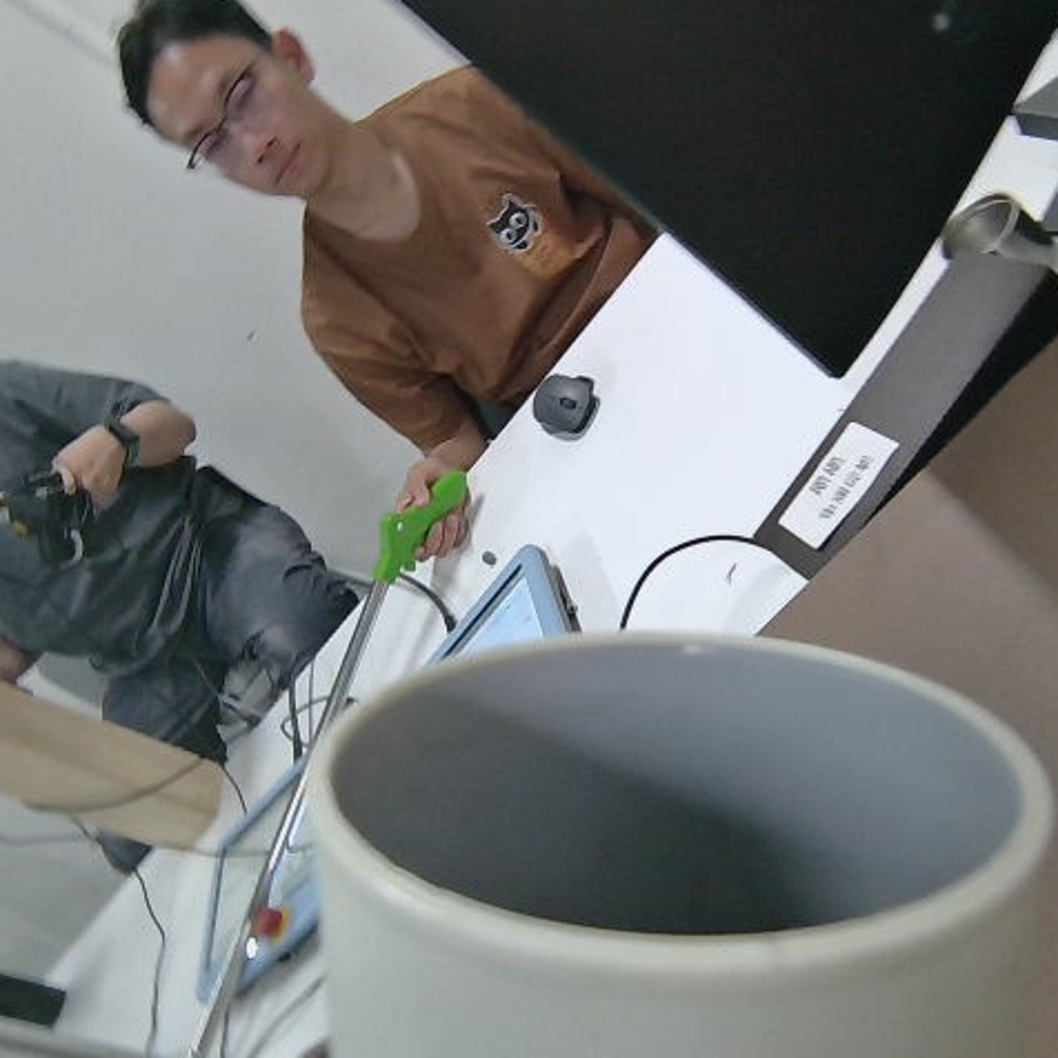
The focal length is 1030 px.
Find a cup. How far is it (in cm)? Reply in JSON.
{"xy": [634, 845], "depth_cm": 15.9}
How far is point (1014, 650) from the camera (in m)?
0.45
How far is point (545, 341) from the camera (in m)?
1.38
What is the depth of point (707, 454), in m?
0.89
